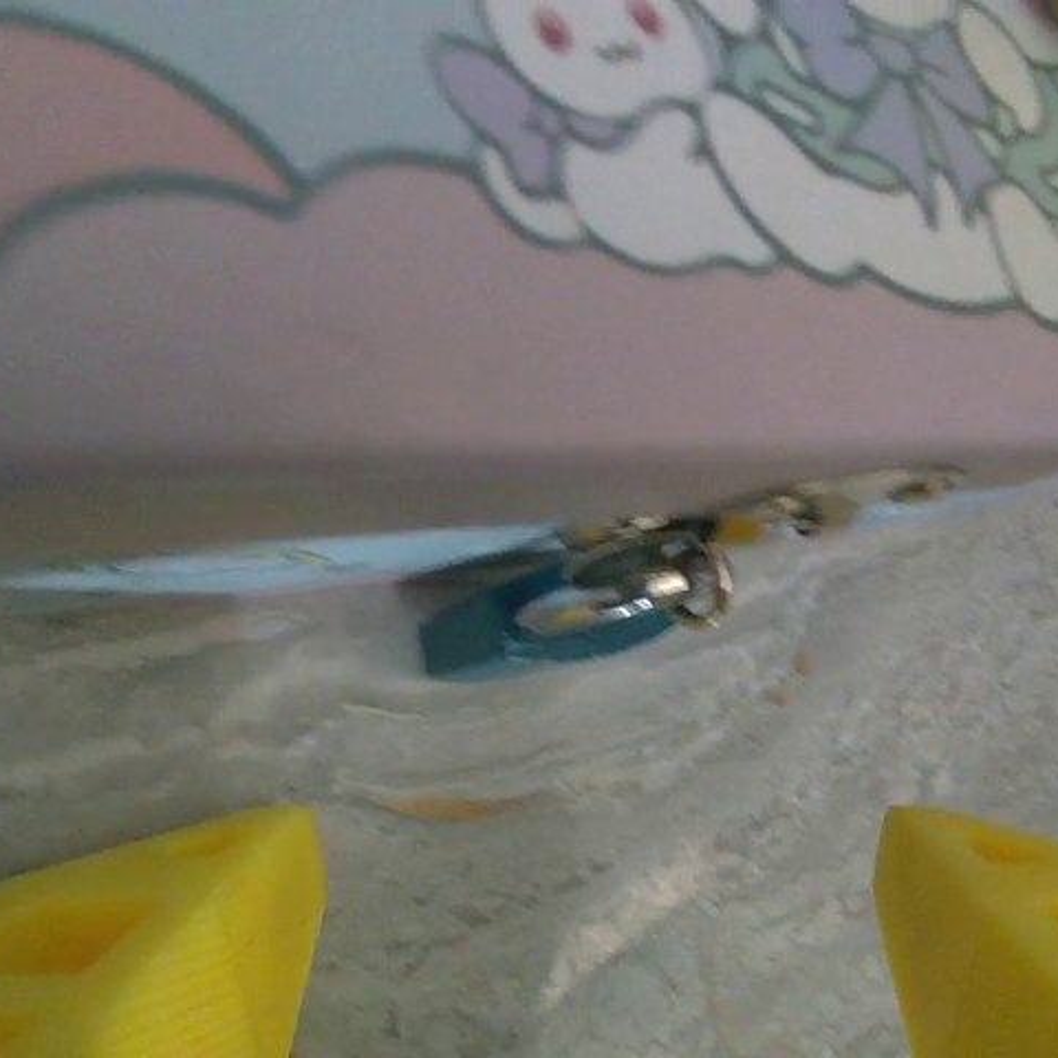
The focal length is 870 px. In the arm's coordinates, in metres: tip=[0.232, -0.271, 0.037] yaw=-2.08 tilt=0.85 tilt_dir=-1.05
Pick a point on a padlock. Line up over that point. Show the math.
Padlock: pixel (532, 627)
Going straight down, the gripper lands at: (509, 839)
Error right in the picture ≈ -0.007 m, ignoring height (the point only appears right of the landing spot because of the viewpoint)
Error up in the picture ≈ 0.025 m
Picture right, in the arm's axes = (cos(yaw), sin(yaw)) = (cos(-2.08), sin(-2.08)) = (-0.487, -0.873)
Picture up, in the arm's axes = (-sin(yaw), cos(yaw)) = (0.873, -0.487)
Move = error right × picture right + error up × picture up = -0.007 × (-0.487, -0.873) + 0.025 × (0.873, -0.487) = (0.025, -0.006) m
Target = tip + move = (0.232, -0.271) + (0.025, -0.006) = (0.257, -0.277) m
Distance to move = √(0.025² + (-0.006)²) = 0.026 m
Lined up before moving (within 0.02 m)? 0.026 ≥ 0.02, so no
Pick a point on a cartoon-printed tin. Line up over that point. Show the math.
Cartoon-printed tin: pixel (532, 287)
Going straight down, the gripper lands at: (509, 839)
Error right in the picture ≈ -0.034 m, ignoring height (the point only appears right of the landing spot because of the viewpoint)
Error up in the picture ≈ 0.032 m
Picture right, in the arm's axes = (cos(yaw), sin(yaw)) = (cos(-2.08), sin(-2.08)) = (-0.487, -0.873)
Picture up, in the arm's axes = (-sin(yaw), cos(yaw)) = (0.873, -0.487)
Move = error right × picture right + error up × picture up = -0.034 × (-0.487, -0.873) + 0.032 × (0.873, -0.487) = (0.044, 0.014) m
Target = tip + move = (0.232, -0.271) + (0.044, 0.014) = (0.276, -0.257) m
Distance to move = √(0.044² + 0.014²) = 0.046 m
Lined up before moving (within 0.02 m)? 0.046 ≥ 0.02, so no
